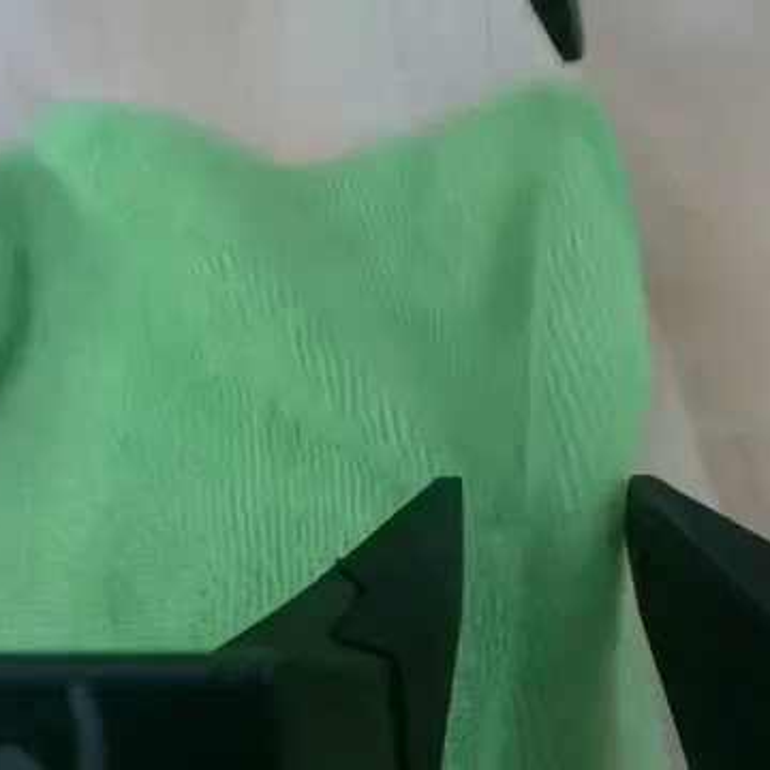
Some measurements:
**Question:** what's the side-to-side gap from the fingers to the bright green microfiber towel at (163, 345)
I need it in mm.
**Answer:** 79 mm left, approximately.

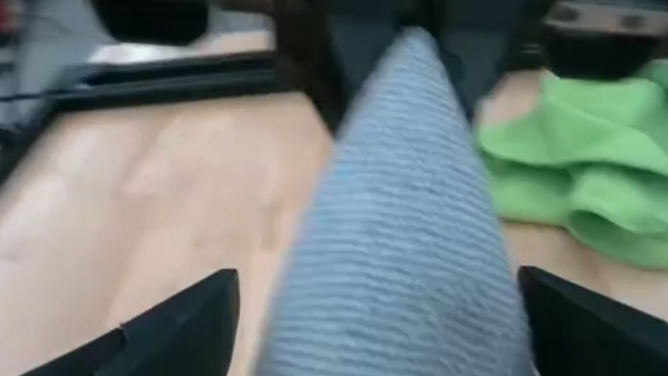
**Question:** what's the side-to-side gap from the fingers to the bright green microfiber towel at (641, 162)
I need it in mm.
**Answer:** 195 mm right, approximately.

